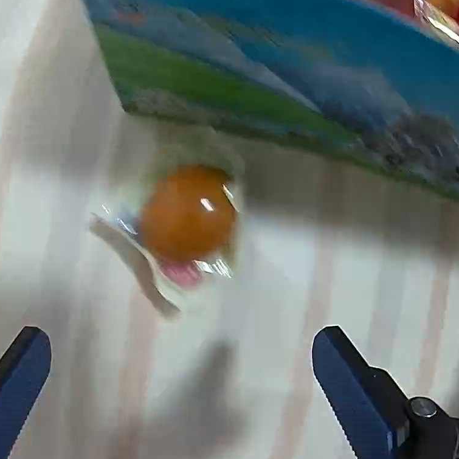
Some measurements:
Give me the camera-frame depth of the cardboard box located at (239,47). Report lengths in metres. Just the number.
0.105
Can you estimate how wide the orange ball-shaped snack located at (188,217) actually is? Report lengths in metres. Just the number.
0.040
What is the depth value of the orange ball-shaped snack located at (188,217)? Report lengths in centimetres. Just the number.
15.2
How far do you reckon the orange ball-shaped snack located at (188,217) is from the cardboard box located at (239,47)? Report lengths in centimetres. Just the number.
7.2
